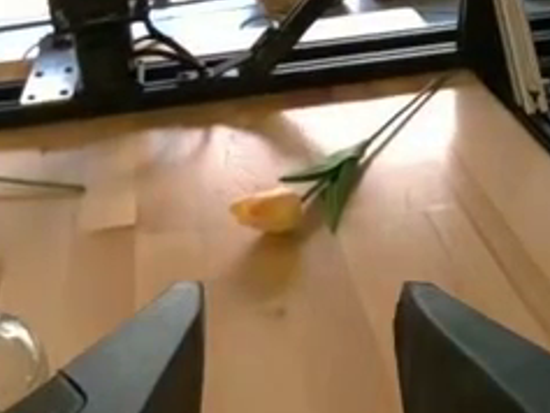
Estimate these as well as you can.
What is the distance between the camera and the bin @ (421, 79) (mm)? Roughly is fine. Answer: I don't see any bin in this image.
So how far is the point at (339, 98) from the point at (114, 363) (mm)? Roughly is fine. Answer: 659 mm
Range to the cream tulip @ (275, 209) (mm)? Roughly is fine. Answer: 534 mm
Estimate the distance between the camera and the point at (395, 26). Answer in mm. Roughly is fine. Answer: 833 mm
